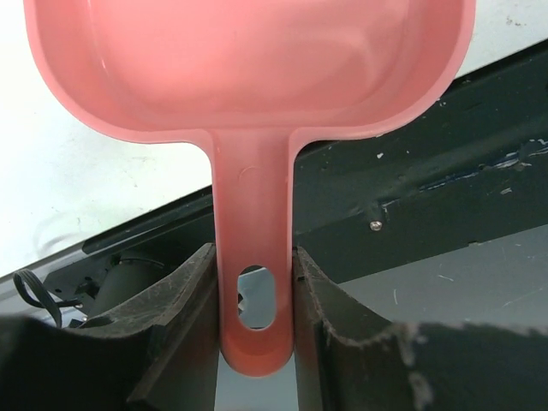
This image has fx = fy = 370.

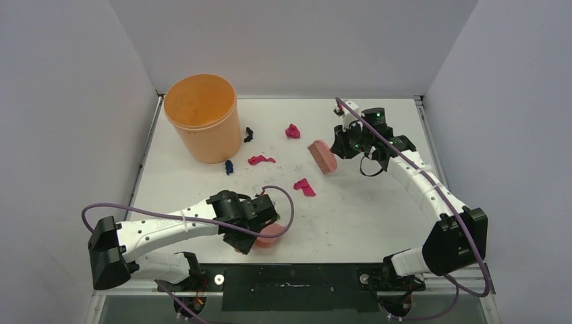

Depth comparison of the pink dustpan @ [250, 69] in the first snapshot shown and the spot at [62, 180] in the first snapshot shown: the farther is the spot at [62, 180] in the first snapshot shown.
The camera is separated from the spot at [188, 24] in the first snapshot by 12.8 centimetres.
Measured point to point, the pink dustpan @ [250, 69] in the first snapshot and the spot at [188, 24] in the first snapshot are 2.6 centimetres apart.
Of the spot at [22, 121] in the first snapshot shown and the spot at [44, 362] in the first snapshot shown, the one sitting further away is the spot at [22, 121] in the first snapshot shown.
